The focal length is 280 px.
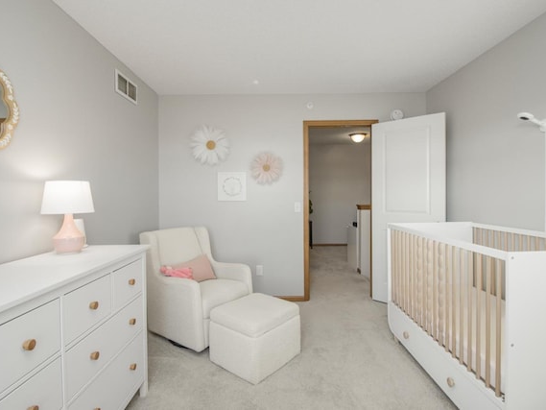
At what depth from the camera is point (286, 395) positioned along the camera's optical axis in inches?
65.2

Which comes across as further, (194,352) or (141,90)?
(141,90)

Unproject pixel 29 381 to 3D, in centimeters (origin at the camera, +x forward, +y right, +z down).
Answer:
(90, -79, 57)

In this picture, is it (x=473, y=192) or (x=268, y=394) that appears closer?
(x=268, y=394)

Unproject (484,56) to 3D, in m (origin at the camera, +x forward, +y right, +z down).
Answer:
(2.31, 1.73, -1.22)

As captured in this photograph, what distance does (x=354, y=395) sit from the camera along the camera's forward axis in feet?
5.46

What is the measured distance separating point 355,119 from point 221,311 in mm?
2472

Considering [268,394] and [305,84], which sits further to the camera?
[305,84]

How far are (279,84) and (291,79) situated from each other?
16 cm

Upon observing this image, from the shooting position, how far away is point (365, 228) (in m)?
4.16

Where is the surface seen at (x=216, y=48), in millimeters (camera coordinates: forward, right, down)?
(2162, -438, -1208)

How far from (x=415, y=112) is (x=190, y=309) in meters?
3.08

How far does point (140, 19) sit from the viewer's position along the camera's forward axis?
5.91ft

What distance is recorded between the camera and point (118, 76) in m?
2.30

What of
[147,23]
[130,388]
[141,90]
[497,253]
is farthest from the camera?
[141,90]

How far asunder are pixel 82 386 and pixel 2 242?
77 cm

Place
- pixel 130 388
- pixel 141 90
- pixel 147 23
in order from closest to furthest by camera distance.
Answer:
pixel 130 388 → pixel 147 23 → pixel 141 90

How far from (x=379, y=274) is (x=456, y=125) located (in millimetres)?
1701

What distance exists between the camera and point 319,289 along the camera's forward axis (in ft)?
11.7

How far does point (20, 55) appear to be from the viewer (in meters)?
1.41

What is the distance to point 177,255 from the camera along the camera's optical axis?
254 cm

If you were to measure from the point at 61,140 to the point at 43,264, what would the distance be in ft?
2.74

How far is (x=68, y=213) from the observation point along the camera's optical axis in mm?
1450
